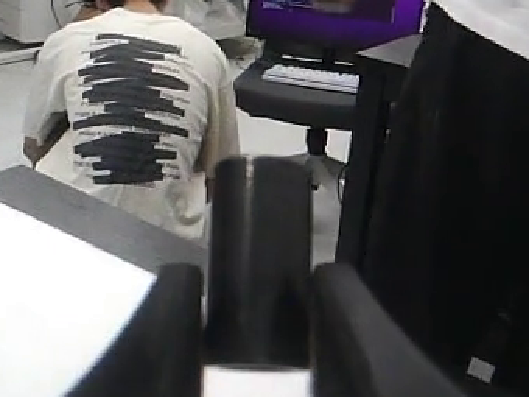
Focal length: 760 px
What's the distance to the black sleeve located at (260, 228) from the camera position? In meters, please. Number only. 0.117
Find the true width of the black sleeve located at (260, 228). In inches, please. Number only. 0.6
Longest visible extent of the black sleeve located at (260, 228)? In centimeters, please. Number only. 3.2
